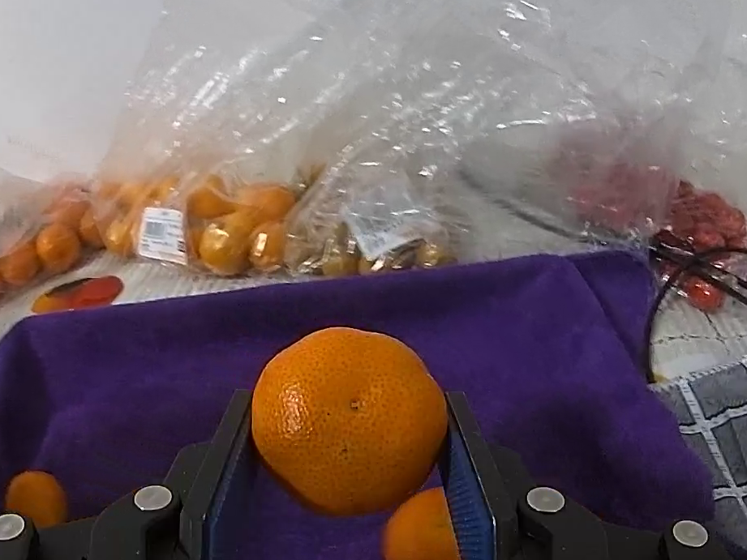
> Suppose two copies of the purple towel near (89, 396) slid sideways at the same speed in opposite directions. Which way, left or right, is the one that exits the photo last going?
Right.
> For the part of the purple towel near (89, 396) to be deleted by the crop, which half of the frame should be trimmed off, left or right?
Left.
